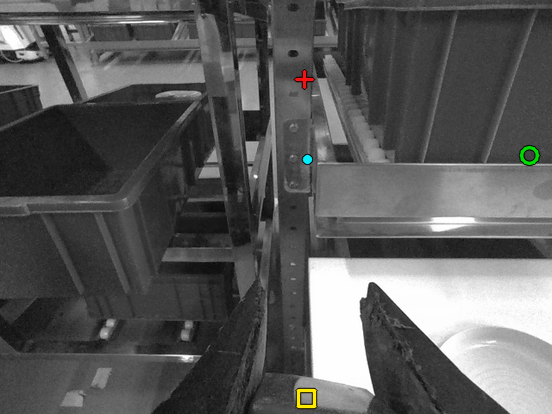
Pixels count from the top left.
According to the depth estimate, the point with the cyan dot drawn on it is 50.8 centimetres from the camera.
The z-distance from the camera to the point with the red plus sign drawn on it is 43.6 centimetres.
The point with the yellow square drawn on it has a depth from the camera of 7.7 centimetres.
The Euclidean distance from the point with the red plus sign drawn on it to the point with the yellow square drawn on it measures 41.7 centimetres.
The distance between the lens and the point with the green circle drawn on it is 36.5 centimetres.
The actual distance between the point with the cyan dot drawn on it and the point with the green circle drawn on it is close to 26.8 centimetres.
